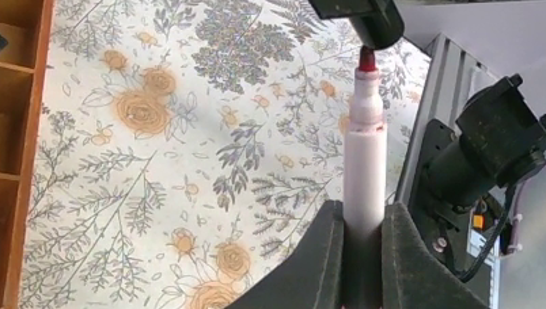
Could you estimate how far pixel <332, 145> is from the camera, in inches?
22.7 inches.

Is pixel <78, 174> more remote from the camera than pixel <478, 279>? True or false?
False.

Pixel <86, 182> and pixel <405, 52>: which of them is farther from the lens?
Pixel <405, 52>.

